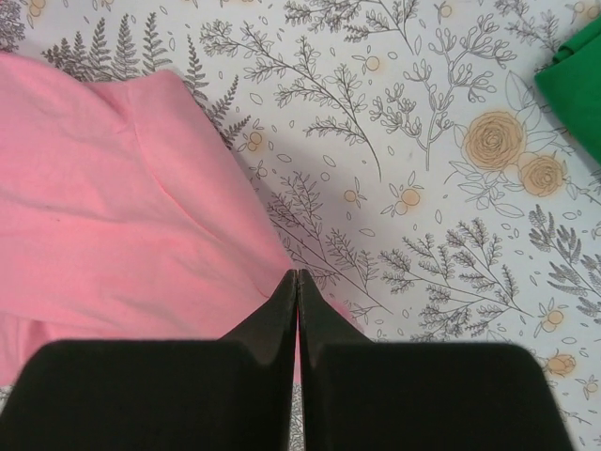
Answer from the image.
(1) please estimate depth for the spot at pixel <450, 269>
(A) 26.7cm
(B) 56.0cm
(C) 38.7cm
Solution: A
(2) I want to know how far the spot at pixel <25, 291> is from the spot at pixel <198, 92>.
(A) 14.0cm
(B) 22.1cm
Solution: B
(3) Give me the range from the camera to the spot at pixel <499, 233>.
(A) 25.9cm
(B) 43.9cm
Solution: A
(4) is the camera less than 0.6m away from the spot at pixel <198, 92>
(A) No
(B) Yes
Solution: B
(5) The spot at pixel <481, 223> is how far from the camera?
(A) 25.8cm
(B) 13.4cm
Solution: A
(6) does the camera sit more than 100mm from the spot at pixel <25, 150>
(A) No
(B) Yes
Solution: B
